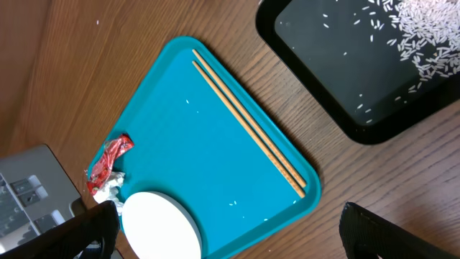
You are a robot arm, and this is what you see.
Operator question: is the teal tray near x=195, y=160 to the gripper's left in this view? (yes/no) -> yes
Please find the distance between the wooden stick near x=228, y=93 and the gripper's fingertips. -> 242 mm away.
What is the distance between the camera and the teal tray near x=195, y=160? -> 381 mm, roughly.
